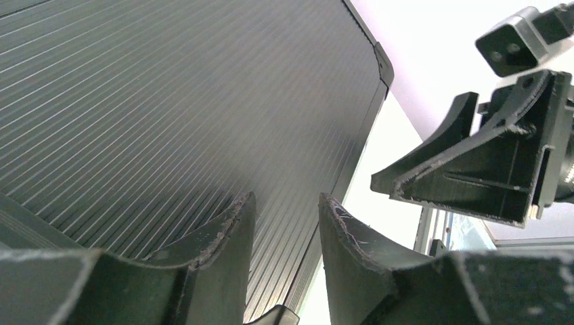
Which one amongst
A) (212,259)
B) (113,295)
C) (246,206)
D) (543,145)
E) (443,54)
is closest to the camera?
(113,295)

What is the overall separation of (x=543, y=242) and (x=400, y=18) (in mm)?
583

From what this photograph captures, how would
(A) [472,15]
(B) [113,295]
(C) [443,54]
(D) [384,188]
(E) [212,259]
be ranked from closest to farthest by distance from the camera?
1. (B) [113,295]
2. (E) [212,259]
3. (D) [384,188]
4. (A) [472,15]
5. (C) [443,54]

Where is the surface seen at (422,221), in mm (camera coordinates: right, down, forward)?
(223, 97, 483)

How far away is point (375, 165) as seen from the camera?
43.8 cm

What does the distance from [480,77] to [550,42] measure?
1.074 feet

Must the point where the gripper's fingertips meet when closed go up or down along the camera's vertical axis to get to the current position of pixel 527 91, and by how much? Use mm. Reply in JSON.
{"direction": "up", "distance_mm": 66}

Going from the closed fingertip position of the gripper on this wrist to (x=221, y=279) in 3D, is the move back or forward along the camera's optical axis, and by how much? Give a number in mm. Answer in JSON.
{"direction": "back", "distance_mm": 74}

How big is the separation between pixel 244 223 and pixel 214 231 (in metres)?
0.017

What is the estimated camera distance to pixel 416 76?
21.38 inches

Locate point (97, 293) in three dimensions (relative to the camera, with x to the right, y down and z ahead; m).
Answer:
(-0.022, 0.015, 0.033)

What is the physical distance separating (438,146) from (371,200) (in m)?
0.172

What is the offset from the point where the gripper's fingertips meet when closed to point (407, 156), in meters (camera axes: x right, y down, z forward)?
(0.101, -0.023, 0.093)

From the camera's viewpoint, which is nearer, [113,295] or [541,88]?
[113,295]

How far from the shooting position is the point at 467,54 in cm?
48.5

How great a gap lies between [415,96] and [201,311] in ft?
1.950

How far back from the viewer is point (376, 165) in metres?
0.440

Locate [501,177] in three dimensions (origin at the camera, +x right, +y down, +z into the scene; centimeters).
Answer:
(14.7, 0.9, 19.8)

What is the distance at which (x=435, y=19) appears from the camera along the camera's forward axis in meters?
0.472

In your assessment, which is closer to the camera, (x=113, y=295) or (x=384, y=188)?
(x=113, y=295)

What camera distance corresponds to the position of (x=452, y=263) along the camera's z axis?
0.110 feet

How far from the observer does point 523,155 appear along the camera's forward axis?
0.193m

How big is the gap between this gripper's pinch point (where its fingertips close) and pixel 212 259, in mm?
82

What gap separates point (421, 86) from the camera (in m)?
0.552

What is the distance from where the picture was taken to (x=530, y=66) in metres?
0.228

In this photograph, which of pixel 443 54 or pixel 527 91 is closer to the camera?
pixel 527 91

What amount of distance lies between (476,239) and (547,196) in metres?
0.495
